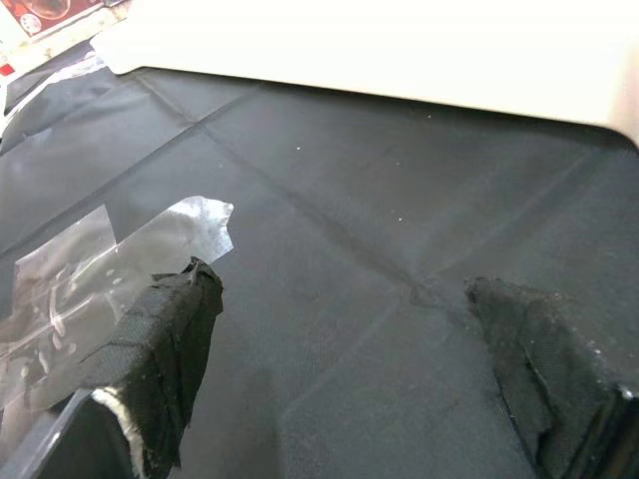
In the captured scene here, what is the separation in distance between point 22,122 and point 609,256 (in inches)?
21.59

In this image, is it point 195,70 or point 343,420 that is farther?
point 195,70

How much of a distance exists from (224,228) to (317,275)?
64 mm

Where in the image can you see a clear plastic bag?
(90,270)

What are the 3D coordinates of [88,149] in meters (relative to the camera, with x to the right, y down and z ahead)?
(-0.193, -0.076, 0.332)

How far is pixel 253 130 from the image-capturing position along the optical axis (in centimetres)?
25.4

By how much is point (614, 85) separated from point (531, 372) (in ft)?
0.399

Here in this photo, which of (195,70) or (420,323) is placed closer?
(420,323)

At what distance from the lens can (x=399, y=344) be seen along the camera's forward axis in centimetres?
12.7

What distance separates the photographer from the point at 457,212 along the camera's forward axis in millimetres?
154

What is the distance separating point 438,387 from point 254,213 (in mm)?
119

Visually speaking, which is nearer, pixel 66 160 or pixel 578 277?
pixel 578 277

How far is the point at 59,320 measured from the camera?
19.3 cm

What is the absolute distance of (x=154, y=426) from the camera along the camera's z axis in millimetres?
67

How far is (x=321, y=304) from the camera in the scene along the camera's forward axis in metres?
0.147

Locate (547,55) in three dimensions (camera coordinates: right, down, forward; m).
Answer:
(0.086, -0.071, 0.153)

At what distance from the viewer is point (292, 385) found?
130 mm

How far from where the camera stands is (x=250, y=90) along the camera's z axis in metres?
0.294
